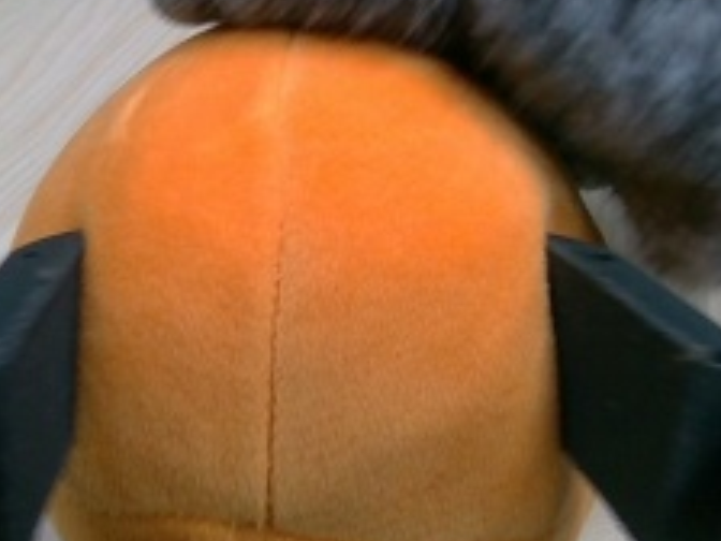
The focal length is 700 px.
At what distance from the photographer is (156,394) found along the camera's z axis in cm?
7.9

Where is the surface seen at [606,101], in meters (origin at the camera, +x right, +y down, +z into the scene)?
(0.037, -0.026, 0.112)

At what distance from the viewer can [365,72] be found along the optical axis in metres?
0.093

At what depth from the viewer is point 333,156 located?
8.4 centimetres

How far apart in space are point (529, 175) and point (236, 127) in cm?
3.9

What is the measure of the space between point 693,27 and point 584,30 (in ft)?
0.055

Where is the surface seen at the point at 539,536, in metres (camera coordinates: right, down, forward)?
(0.021, 0.032, 0.091)

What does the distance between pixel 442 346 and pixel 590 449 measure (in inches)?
0.81

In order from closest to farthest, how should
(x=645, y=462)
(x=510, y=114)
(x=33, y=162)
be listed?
1. (x=645, y=462)
2. (x=510, y=114)
3. (x=33, y=162)

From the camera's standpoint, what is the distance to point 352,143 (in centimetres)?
8.6

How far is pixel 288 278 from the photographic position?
0.080 metres

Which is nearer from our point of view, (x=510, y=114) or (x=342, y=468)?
(x=342, y=468)

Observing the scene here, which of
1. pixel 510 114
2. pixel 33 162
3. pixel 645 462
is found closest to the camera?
pixel 645 462

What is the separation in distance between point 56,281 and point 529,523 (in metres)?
0.063

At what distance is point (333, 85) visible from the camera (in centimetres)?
8.9

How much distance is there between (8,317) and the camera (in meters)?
0.067

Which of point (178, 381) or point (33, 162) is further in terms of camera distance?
point (33, 162)

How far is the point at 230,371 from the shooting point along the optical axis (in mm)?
79

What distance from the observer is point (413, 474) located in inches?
3.27

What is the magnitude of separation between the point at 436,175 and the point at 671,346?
3.1 cm

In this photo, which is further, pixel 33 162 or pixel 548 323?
pixel 33 162

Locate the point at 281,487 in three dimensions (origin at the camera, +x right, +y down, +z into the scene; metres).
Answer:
(-0.009, 0.024, 0.080)
